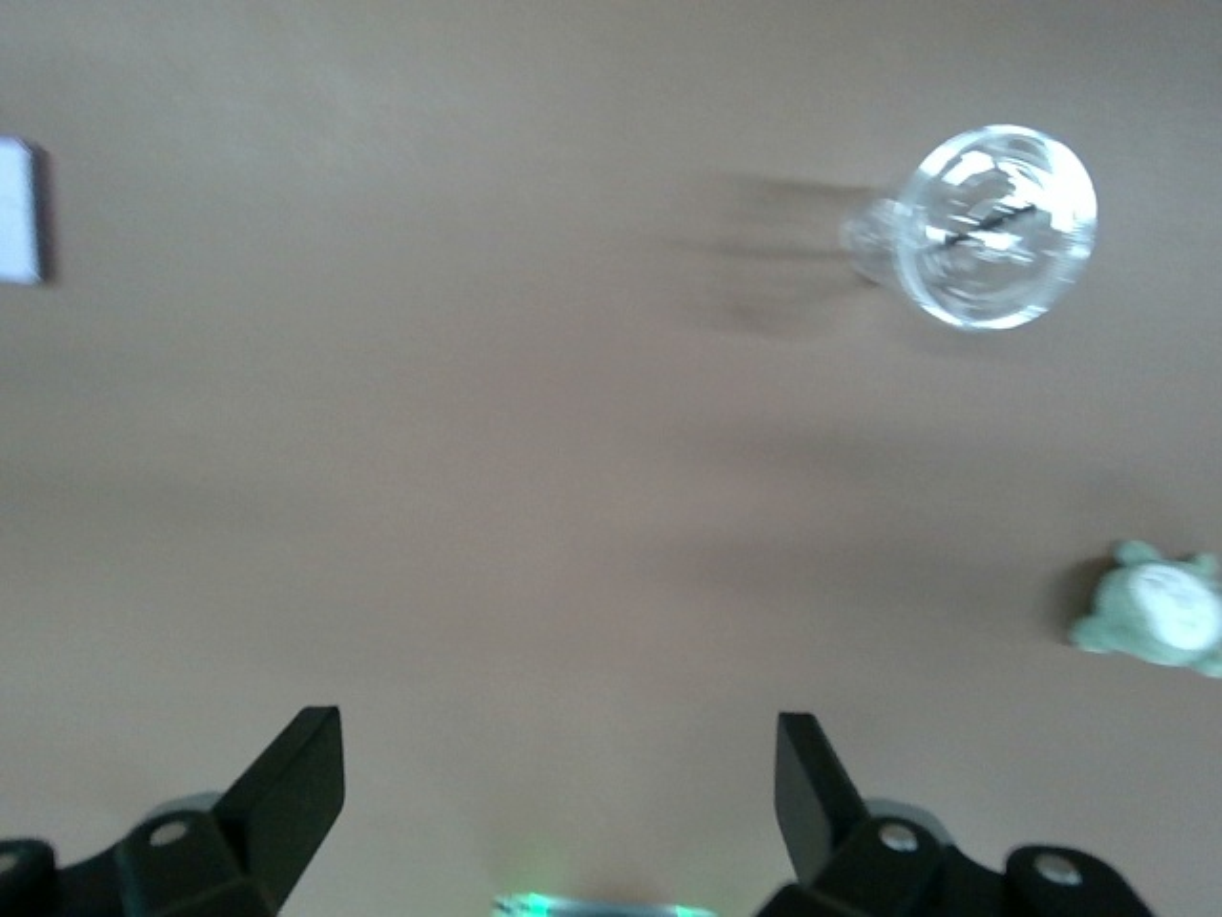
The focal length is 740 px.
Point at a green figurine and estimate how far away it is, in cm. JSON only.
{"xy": [1156, 608], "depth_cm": 52.4}
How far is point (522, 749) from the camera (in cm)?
60.6
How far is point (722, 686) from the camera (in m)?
0.596
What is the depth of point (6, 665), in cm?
56.8
